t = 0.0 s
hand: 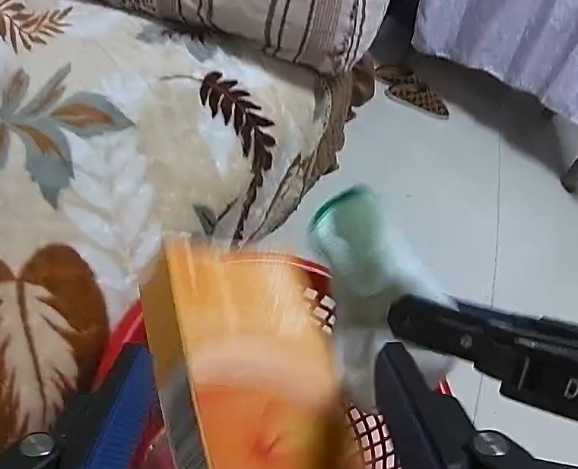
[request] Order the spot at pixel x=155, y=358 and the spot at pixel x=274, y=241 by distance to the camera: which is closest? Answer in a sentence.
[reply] Comparing how far the spot at pixel x=155, y=358 and the spot at pixel x=274, y=241 are from the camera, the nearer is the spot at pixel x=155, y=358.
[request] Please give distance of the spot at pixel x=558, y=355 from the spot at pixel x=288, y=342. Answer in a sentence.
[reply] The actual distance between the spot at pixel x=558, y=355 and the spot at pixel x=288, y=342 is close to 0.081 m.
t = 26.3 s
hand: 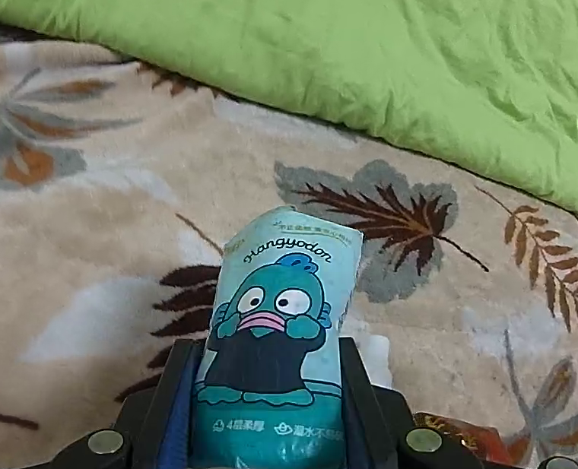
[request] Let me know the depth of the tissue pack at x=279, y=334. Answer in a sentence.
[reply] Seen from the camera, the tissue pack at x=279, y=334 lies at a depth of 0.105 m.
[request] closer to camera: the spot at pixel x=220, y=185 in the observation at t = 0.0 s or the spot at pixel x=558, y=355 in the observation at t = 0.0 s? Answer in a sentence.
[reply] Comparing the spot at pixel x=220, y=185 in the observation at t = 0.0 s with the spot at pixel x=558, y=355 in the observation at t = 0.0 s, the nearer to the camera is the spot at pixel x=558, y=355 in the observation at t = 0.0 s.
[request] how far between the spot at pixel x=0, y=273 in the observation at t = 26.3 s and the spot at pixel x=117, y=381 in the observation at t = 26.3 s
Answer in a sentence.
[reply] The straight-line distance between the spot at pixel x=0, y=273 in the observation at t = 26.3 s and the spot at pixel x=117, y=381 in the observation at t = 26.3 s is 0.069 m.
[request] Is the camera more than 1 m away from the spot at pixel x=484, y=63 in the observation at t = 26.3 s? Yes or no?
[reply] no
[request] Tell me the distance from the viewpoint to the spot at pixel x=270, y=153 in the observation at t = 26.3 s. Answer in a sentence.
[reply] From the lens, the spot at pixel x=270, y=153 in the observation at t = 26.3 s is about 0.322 m away.
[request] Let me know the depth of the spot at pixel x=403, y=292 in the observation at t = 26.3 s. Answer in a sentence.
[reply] The scene depth at the spot at pixel x=403, y=292 in the observation at t = 26.3 s is 0.264 m.
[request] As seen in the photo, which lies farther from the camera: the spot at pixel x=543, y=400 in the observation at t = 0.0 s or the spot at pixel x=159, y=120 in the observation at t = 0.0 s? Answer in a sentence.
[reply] Between the spot at pixel x=543, y=400 in the observation at t = 0.0 s and the spot at pixel x=159, y=120 in the observation at t = 0.0 s, the object deeper in the scene is the spot at pixel x=159, y=120 in the observation at t = 0.0 s.
